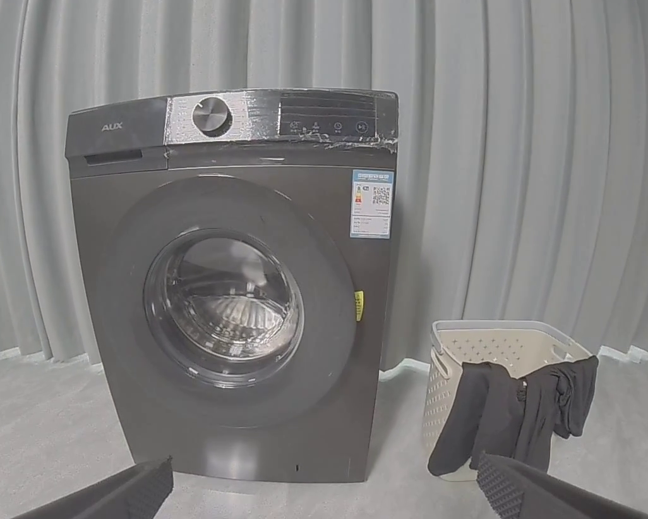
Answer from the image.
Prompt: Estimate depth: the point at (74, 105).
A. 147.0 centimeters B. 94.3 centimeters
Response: B

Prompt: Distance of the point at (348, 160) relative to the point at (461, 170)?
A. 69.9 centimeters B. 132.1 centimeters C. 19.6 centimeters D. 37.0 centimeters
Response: A

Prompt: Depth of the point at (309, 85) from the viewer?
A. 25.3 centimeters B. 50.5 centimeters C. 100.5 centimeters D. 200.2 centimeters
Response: C

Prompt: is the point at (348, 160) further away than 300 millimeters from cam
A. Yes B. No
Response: A

